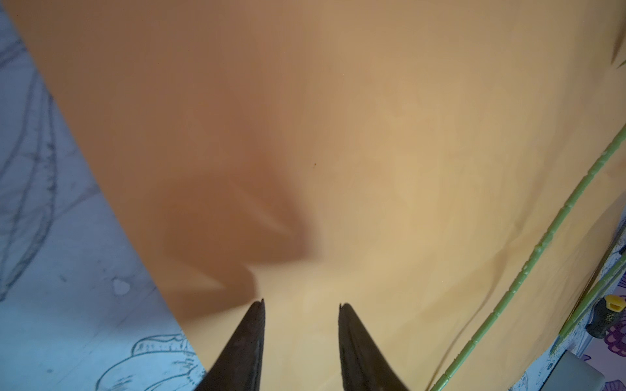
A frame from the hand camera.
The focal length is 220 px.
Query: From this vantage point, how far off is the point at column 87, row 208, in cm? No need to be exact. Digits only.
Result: 7
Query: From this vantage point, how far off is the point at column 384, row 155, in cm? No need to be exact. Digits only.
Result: 11
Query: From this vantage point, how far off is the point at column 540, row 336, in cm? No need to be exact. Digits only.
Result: 32
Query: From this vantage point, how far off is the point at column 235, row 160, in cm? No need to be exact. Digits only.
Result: 8
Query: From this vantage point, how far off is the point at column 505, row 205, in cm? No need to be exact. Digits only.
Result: 17
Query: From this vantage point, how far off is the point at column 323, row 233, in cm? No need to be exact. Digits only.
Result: 11
